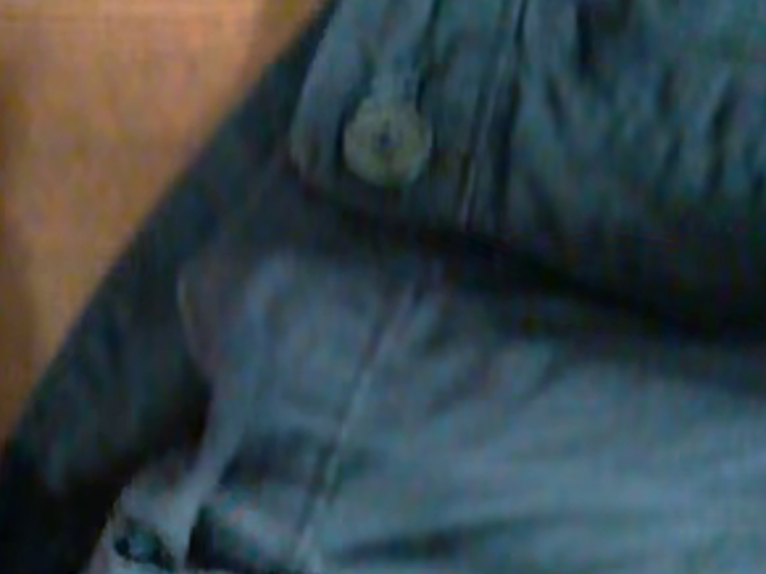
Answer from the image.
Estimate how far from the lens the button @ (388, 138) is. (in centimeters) 18.3 centimeters
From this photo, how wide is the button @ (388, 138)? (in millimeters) 19 millimeters
